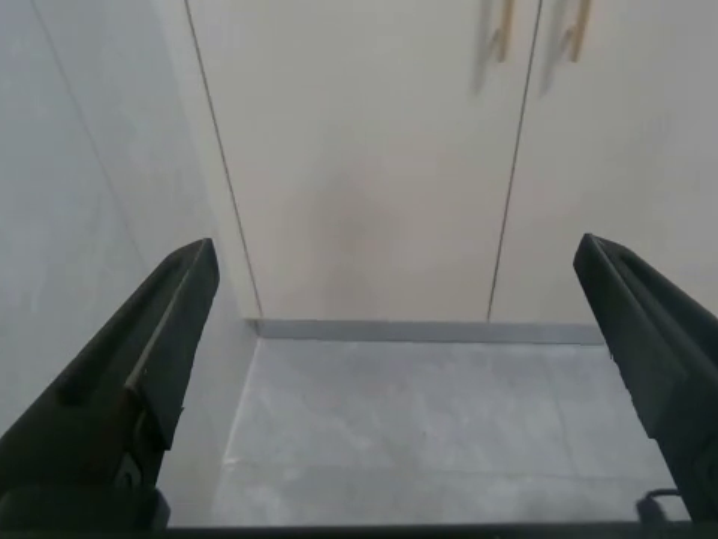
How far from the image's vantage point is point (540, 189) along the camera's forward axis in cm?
68.4

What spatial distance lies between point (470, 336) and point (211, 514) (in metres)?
0.541

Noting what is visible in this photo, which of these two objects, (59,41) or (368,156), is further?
(368,156)

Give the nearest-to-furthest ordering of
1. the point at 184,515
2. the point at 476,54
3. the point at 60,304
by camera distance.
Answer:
the point at 60,304, the point at 476,54, the point at 184,515

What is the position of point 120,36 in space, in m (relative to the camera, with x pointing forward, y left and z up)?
(0.502, 0.244, 0.238)

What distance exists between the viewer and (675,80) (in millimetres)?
580

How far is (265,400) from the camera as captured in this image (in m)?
0.866

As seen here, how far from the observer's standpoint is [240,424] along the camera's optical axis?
32.77 inches

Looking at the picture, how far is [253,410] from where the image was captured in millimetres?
849

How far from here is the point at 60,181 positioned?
0.421m

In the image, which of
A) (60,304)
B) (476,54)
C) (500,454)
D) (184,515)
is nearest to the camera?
(60,304)

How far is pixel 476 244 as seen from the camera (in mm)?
749

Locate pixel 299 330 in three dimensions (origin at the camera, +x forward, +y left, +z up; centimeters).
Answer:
(95.9, 11.6, -11.8)

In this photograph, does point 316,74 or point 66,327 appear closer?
point 66,327

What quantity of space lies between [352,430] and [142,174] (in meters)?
0.521

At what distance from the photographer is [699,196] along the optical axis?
0.678 metres

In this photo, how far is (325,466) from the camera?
773mm

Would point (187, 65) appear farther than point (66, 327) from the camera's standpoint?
Yes

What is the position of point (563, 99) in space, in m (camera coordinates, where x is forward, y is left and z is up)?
(0.602, -0.252, 0.210)

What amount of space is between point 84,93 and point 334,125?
0.291 m

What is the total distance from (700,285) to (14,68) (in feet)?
3.037

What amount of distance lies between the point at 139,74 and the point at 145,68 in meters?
0.017

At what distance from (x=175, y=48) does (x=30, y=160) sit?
0.273m
